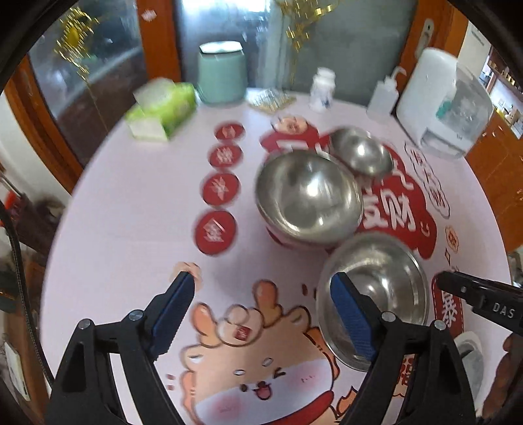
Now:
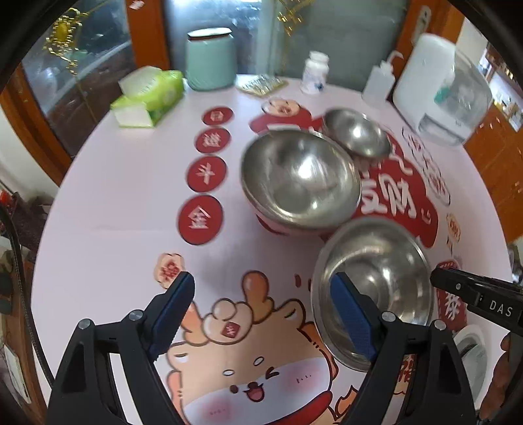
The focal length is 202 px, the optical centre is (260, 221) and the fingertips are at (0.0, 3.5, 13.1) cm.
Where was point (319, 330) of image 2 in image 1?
[323, 334]
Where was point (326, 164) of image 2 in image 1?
[331, 184]
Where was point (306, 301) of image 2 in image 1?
[312, 308]
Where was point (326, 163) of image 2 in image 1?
[332, 183]
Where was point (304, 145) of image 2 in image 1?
[312, 167]
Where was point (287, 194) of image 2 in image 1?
[295, 210]
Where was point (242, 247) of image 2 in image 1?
[254, 258]
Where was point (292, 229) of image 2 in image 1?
[300, 243]
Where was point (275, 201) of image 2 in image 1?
[285, 217]
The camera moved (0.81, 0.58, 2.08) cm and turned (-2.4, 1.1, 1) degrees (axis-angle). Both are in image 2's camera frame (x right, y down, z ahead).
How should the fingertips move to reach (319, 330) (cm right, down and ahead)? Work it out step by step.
Same point in image 1: (323, 334)
Lens distortion: too large to triangulate
Estimated depth ≈ 13.6 cm
Right of the camera ≈ 4.6 cm
Down from the camera ≈ 8.5 cm
Offset = (right, down, depth) - fingertips = (4.6, 8.5, 13.6) - (0.0, 3.5, 13.1) = (4.6, 5.0, 0.5) cm
Would closing now pinch that exact spot? no
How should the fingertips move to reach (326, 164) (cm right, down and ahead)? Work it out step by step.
Same point in image 1: (331, 184)
Lens distortion: small
Without the rotation = (331, 184) rotated by (2.4, -1.1, -1) degrees = (327, 174)
Shift in y = 174 - 164 = 10 px
Pixels from centre = 174 - 221 = -47 px
Depth = (focal length · move down - pixels from centre · move ahead) / shift = (202 · 0.58 - (-47) · 2.08) / 10 = (117.16 - (-97.76)) / 10 = 214.92 / 10 = 21.5 cm
Right of the camera ≈ 7.5 cm
Down from the camera ≈ -6.5 cm
Offset = (right, down, depth) - fingertips = (7.5, -6.5, 21.5) - (0.0, 3.5, 13.1) = (7.5, -10.0, 8.4) cm
Would closing now pinch that exact spot? no
